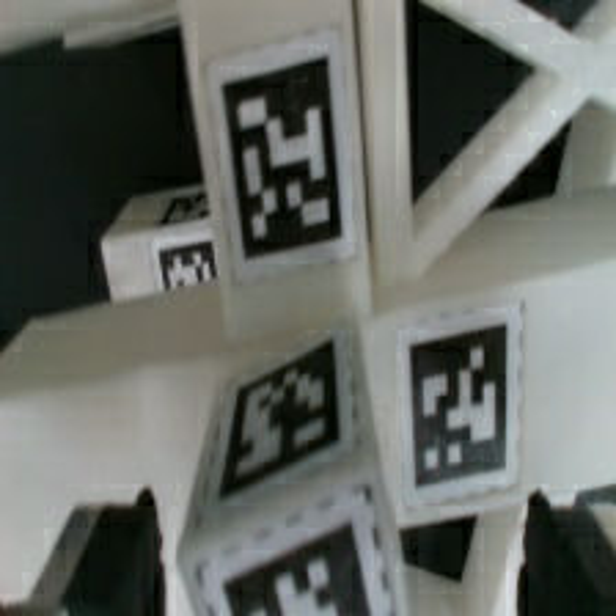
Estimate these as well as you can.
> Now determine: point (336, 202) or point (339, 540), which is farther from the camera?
Point (336, 202).
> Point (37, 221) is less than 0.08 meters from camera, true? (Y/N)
N.
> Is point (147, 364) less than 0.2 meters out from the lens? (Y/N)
Y.
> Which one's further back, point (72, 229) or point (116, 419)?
Point (72, 229).
